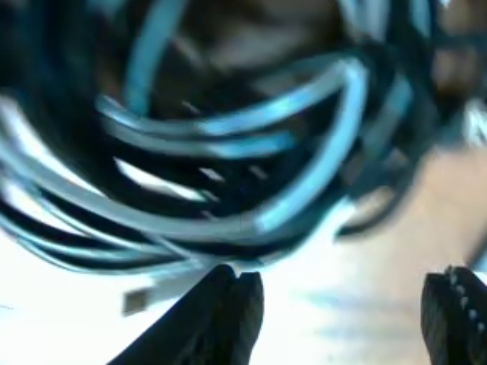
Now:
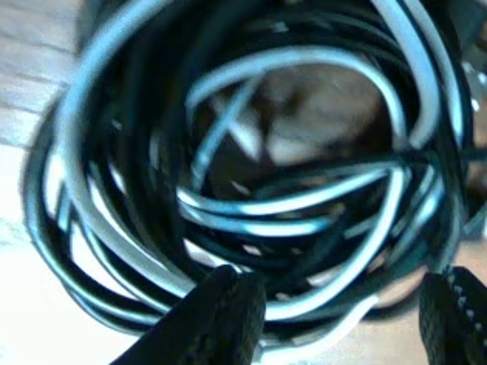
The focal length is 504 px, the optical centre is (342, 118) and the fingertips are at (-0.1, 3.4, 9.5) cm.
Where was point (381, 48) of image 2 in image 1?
out of view
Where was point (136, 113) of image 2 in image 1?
[45, 20]
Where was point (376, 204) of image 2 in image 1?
[337, 110]
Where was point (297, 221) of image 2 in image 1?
[257, 138]
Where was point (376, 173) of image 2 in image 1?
[333, 73]
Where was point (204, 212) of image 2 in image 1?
[148, 135]
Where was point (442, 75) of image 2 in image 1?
out of view
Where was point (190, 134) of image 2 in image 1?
[116, 48]
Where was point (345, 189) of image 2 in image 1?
[307, 97]
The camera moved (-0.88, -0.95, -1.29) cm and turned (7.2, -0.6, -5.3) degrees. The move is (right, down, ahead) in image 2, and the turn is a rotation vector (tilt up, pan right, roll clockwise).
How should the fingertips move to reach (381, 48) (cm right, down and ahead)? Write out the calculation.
Same point in image 1: out of view, so can't triangulate
Depth by eye ≈ 12.0 cm
Right of the camera = (x − centre x) × depth ÷ focal length = (381 − 342) × 12.0 ÷ 504 = 0.9 cm
Down from the camera = (y − centre y) × depth ÷ focal length = (48 − 118) × 12.0 ÷ 504 = -1.7 cm
Offset = (right, down, depth) − fingertips = (0.9, -1.7, 12.0) − (-0.1, 3.4, 9.5) = (1.0, -5.1, 2.5) cm
Between the fingers? no
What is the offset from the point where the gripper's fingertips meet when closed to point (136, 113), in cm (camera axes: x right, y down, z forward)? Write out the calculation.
Same point in image 1: (45, 20)
Lens distortion: small
Without the rotation = (45, 20) rotated by (-7.2, 0.6, 5.3) degrees = (65, 59)
Parallax in x = 65 − 136 = -71 px
Pixels from centre = 65 − 342 = -277 px
Depth = (focal length × move right − pixels from centre × move ahead) ÷ parallax = (504 × (-0.88) − (-277) × (-1.29)) ÷ (-71) = (-443.52 − 357.33) ÷ (-71) = -800.85 ÷ (-71) = 11.3 cm
Right of the camera = (x − centre x) × depth ÷ focal length = (136 − 342) × 11.3 ÷ 504 = -4.6 cm
Down from the camera = (y − centre y) × depth ÷ focal length = (113 − 118) × 11.3 ÷ 504 = -0.1 cm
Offset = (right, down, depth) − fingertips = (-4.6, -0.1, 11.3) − (-0.1, 3.4, 9.5) = (-4.5, -3.5, 1.8) cm
Between the fingers? no
